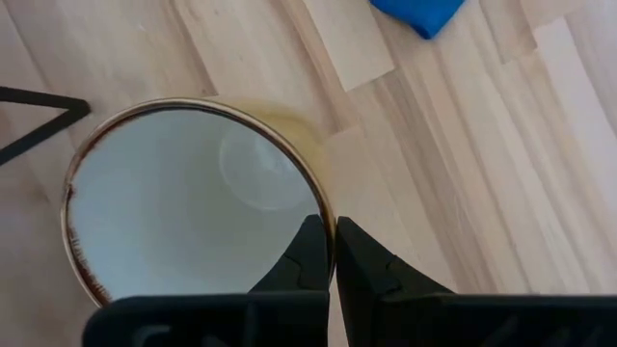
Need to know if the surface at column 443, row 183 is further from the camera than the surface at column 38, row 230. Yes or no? no
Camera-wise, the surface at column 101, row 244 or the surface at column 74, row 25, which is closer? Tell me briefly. The surface at column 101, row 244 is nearer.
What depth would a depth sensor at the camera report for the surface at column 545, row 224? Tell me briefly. Roughly 9.6 in.
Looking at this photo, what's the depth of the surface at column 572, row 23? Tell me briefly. Roughly 9.0 in from the viewpoint.
